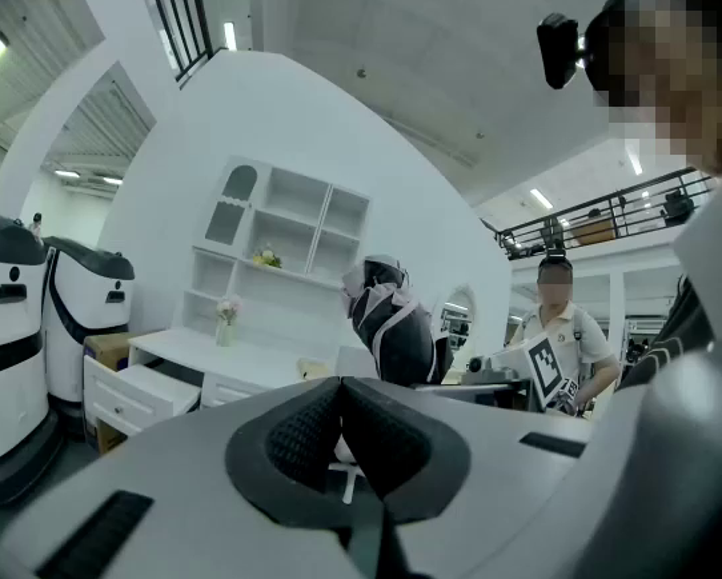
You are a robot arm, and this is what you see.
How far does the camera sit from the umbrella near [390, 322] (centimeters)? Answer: It's about 20.1 centimeters away.
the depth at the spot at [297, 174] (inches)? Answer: The spot at [297, 174] sits about 46.7 inches away.
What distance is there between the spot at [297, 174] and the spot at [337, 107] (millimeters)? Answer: Around 1138 millimeters, point to point.
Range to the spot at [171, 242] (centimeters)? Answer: I'd say 111.0 centimeters.
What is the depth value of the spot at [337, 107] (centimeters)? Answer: Its depth is about 157.5 centimeters.
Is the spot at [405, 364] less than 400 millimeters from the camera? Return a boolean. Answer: True
